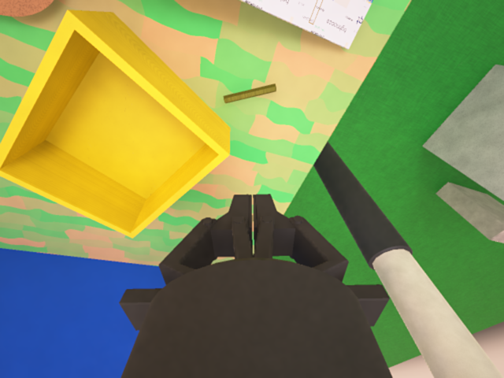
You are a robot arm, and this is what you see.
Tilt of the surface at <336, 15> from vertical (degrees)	77
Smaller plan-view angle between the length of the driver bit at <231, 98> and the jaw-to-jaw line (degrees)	11
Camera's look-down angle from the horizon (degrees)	51
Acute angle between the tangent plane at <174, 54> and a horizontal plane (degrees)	0
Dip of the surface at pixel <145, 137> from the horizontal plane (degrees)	0
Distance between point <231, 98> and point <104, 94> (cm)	13.7
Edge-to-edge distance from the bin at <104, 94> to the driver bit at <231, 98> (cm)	1.8
